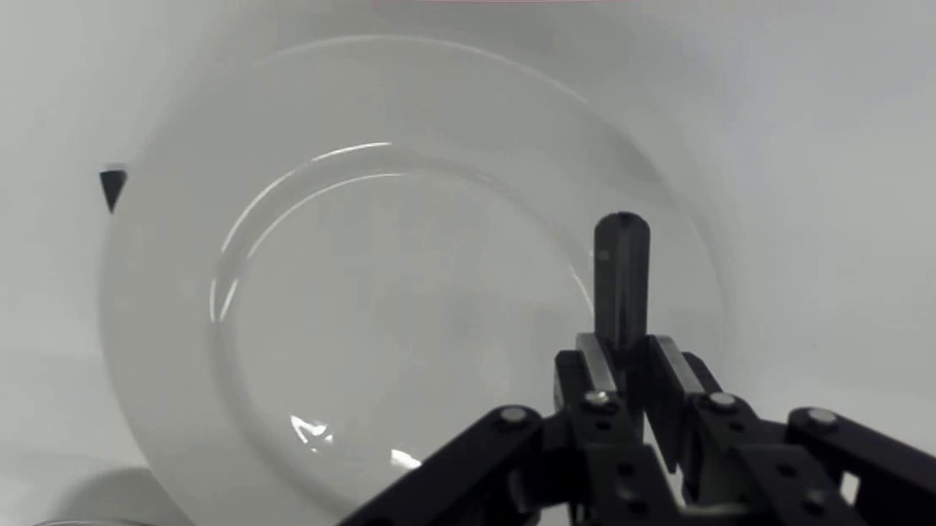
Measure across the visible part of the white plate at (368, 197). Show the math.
Physical span ≈ 24.6 cm
Edge pixels: (117, 393), (628, 139)
Apparent span = sqrt((628 - 117)^2 + (393 - 139)^2) = 571 px
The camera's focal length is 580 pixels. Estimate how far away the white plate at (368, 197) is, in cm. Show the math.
Depth = focal length * physical span / apparent span = 580 * 24.6 / 571 = 25.0 cm
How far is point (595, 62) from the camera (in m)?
0.219
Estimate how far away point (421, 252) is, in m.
0.244
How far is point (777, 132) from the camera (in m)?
0.221
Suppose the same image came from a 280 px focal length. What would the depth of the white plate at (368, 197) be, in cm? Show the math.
Depth = focal length * physical span / apparent span = 280 * 24.6 / 571 = 12.1 cm
